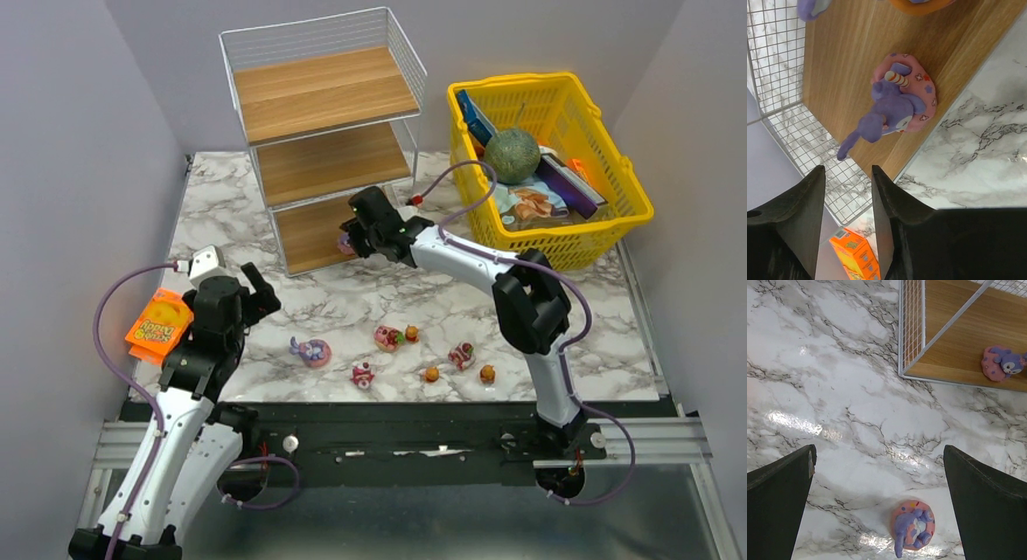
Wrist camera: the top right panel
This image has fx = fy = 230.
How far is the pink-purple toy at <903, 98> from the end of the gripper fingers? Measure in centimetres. 6.3 centimetres
